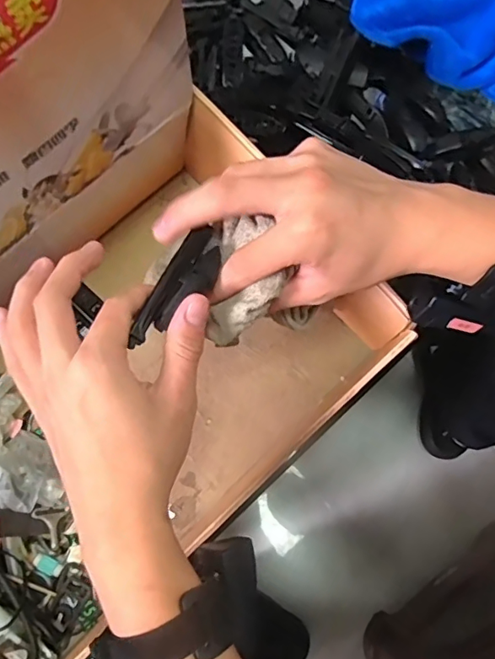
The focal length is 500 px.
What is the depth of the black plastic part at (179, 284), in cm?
28.8
